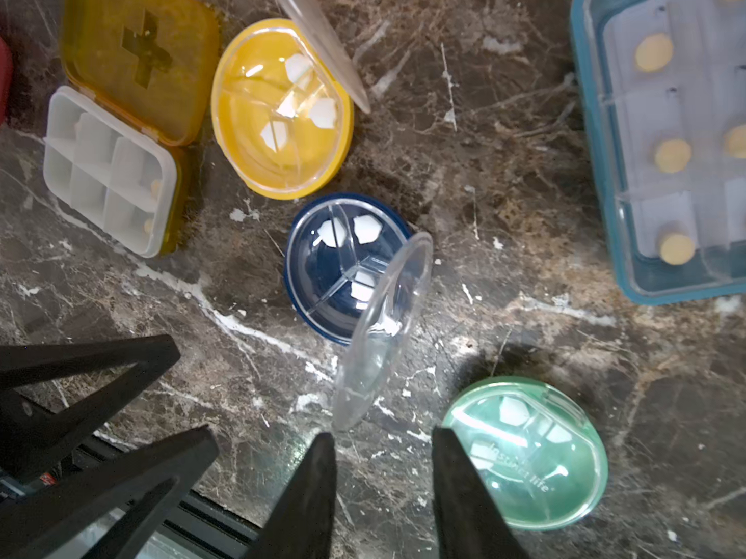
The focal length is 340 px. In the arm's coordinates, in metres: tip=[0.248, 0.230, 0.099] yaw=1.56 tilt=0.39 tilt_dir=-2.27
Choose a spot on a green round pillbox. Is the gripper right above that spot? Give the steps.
Green round pillbox: at (527, 452)
Where the gripper would land: (438, 320)
Gap right in the image ≈ 0.048 m
Gap up in the image ≈ -0.055 m
Image right, in the arm's axes = (cos(yaw), sin(yaw)) = (cos(1.56), sin(1.56)) = (0.011, 1.000)
Image up, in the arm's axes = (-sin(yaw), cos(yaw)) = (-1.000, 0.011)
Move = gap right * image right + gap up * image up = 0.048 * (0.011, 1.000) + (-0.055) * (-1.000, 0.011) = (0.056, 0.047) m
New position = tip + move = (0.248, 0.230) + (0.056, 0.047) = (0.304, 0.277) m
Distance to move = sqrt(0.056^2 + 0.047^2) = 0.073 m
Lined up (within 0.02 m)? 0.073 >= 0.02, so no
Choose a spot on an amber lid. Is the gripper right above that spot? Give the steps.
Amber lid: at (141, 53)
Where the gripper would land: (438, 320)
Gap right in the image ≈ -0.173 m
Gap up in the image ≈ 0.131 m
Image right, in the arm's axes = (cos(yaw), sin(yaw)) = (cos(1.56), sin(1.56)) = (0.011, 1.000)
Image up, in the arm's axes = (-sin(yaw), cos(yaw)) = (-1.000, 0.011)
Move = gap right * image right + gap up * image up = -0.173 * (0.011, 1.000) + 0.131 * (-1.000, 0.011) = (-0.133, -0.172) m
New position = tip + move = (0.248, 0.230) + (-0.133, -0.172) = (0.115, 0.058) m
Distance to move = sqrt((-0.133)^2 + (-0.172)^2) = 0.217 m
Lined up (within 0.02 m)? 0.217 >= 0.02, so no
